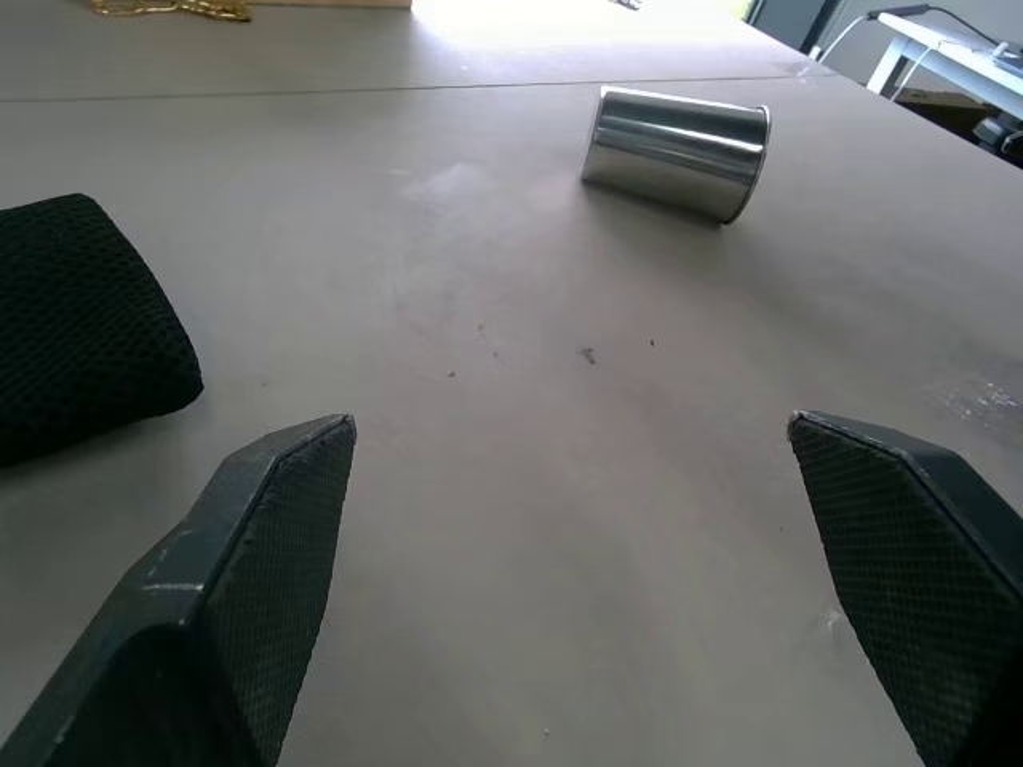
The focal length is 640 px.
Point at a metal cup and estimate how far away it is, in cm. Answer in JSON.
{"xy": [688, 152], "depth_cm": 28.6}
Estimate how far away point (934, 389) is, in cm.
24.9
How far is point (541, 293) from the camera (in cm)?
22.0
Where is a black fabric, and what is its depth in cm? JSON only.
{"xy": [98, 355], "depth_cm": 14.1}
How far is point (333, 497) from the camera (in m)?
0.092
